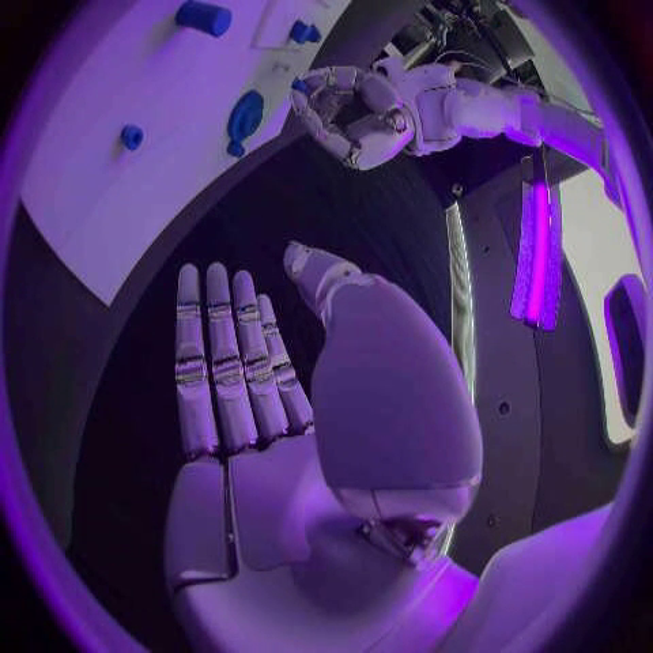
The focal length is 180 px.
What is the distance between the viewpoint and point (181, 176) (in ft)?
0.488

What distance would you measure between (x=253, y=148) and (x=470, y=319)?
212.4 centimetres

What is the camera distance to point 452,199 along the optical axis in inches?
86.66

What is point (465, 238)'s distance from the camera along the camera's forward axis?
186.2 cm

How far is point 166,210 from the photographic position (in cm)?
15.8

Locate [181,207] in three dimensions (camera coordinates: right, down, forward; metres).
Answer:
(-0.186, -0.127, 0.182)

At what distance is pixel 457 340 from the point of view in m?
1.603

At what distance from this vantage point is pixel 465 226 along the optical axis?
1904 millimetres

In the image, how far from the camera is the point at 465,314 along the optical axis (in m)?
1.609

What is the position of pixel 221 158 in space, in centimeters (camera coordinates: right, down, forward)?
(-14.3, -19.2, 19.6)

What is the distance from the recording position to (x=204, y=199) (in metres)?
0.248

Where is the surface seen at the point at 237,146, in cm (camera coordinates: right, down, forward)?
(-11.8, -20.2, 19.3)

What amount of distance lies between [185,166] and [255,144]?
0.156 m

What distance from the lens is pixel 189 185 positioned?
0.567 ft
